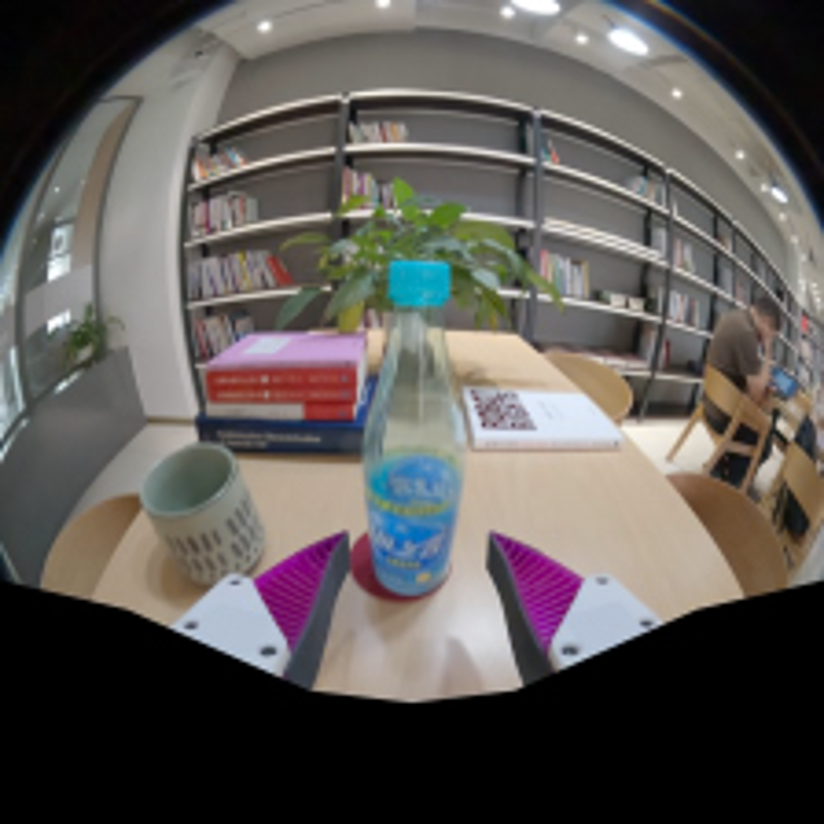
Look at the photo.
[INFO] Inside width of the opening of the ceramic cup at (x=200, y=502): 8.8 cm
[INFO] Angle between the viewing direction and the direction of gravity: 62 deg
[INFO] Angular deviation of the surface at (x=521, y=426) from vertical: 89 deg
